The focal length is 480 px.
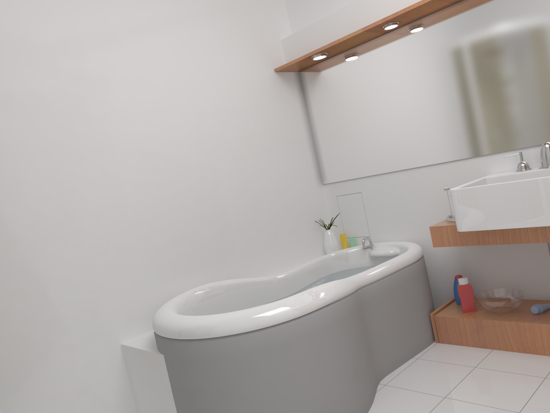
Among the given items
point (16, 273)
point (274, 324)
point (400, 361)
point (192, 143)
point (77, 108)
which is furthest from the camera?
point (192, 143)

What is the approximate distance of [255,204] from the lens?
3.24 meters

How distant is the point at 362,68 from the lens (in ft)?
10.7

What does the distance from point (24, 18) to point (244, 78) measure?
138 cm

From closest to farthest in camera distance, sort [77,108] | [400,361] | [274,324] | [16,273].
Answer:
[274,324]
[16,273]
[77,108]
[400,361]

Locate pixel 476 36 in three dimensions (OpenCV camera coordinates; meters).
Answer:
(1.14, -0.96, 2.69)

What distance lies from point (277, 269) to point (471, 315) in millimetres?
1268

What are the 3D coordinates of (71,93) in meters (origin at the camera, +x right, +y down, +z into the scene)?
(-1.06, -0.59, 2.47)

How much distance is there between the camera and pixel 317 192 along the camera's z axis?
367cm

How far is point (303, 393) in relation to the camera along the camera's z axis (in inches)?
78.5

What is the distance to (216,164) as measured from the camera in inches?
120

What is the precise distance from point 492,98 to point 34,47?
2453mm

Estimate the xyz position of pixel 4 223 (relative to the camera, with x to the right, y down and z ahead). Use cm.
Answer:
(-125, 8, 220)

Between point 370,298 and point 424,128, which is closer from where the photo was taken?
point 370,298

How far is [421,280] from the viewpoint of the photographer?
2.85 metres

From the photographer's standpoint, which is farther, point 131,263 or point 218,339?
point 131,263

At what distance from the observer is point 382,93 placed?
3.19m

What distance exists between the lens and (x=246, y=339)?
1.95 meters

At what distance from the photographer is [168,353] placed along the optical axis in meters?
2.13

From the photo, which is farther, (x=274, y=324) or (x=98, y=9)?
(x=98, y=9)

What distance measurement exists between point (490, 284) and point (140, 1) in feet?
8.86

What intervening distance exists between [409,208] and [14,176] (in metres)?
2.36

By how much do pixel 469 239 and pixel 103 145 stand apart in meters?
2.04
